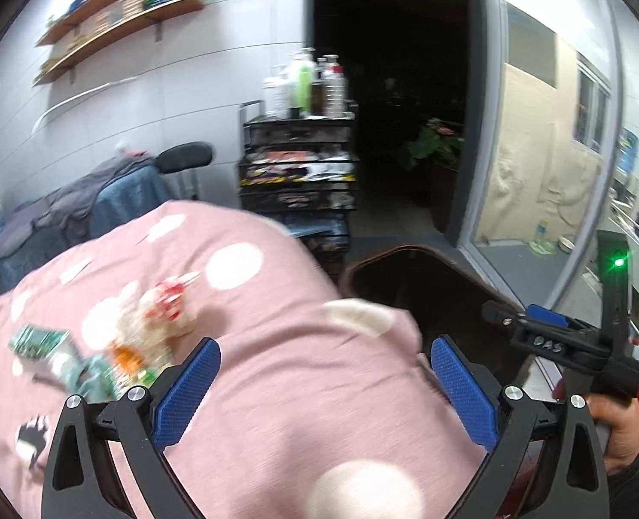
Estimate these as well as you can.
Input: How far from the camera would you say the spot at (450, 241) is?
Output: 167.2 cm
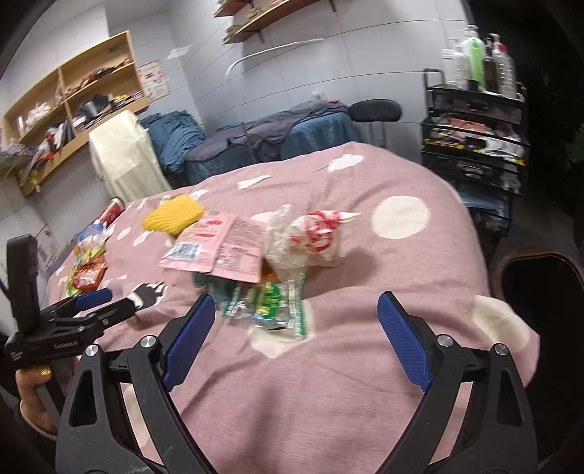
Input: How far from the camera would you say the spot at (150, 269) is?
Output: 32.9 cm
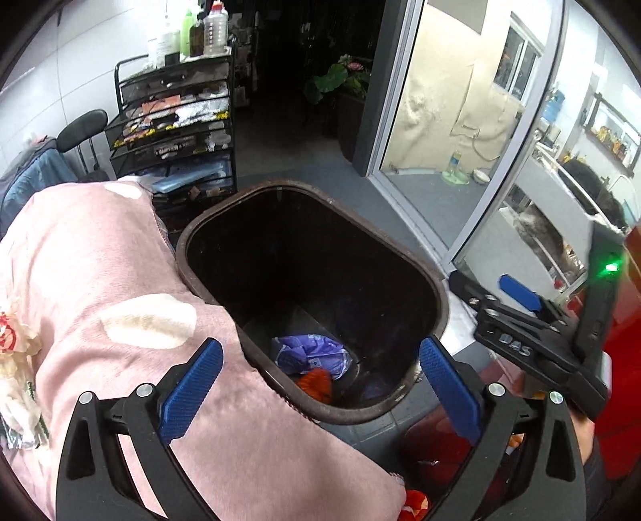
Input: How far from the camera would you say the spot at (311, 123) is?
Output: 222.3 cm
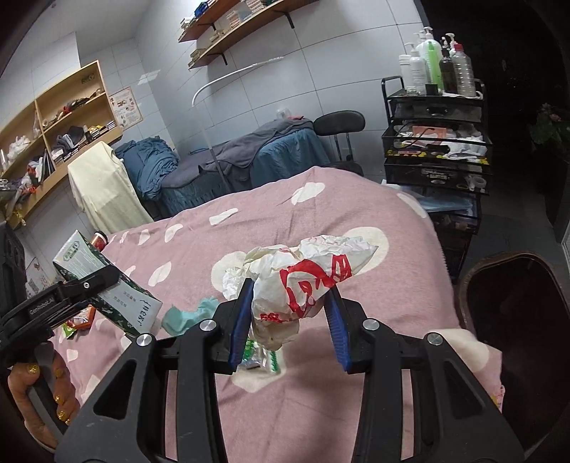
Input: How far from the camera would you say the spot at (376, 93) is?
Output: 95.0 cm
